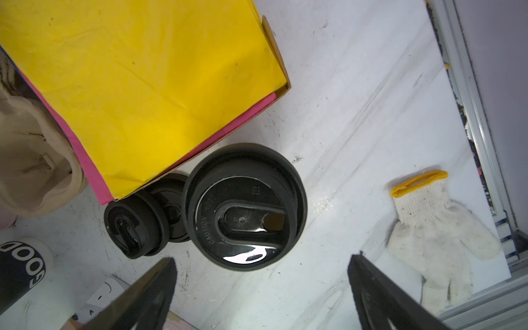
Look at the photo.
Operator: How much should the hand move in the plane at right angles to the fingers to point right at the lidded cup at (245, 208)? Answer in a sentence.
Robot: For the TCP to aim directly at the lidded cup at (245, 208), the required in-plane correction is 1.1 cm left and 0.9 cm up.
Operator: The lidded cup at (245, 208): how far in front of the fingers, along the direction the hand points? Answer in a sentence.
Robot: Counting only the direction the gripper points, the lidded cup at (245, 208) is ahead of the jaw tips by 3.2 cm.
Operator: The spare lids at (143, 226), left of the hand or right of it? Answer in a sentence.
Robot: To bring the tool in line with the spare lids at (143, 226), nudge it left.
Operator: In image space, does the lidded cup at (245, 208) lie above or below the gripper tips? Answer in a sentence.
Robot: In the photo, the lidded cup at (245, 208) is above the gripper tips.
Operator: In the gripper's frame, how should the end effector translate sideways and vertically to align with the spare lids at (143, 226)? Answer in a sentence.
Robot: Aligning the claw with the spare lids at (143, 226) in the gripper frame takes 13.5 cm left and 6.8 cm down.
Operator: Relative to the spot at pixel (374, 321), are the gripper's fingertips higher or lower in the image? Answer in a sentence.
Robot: The gripper's fingertips are higher in the image.
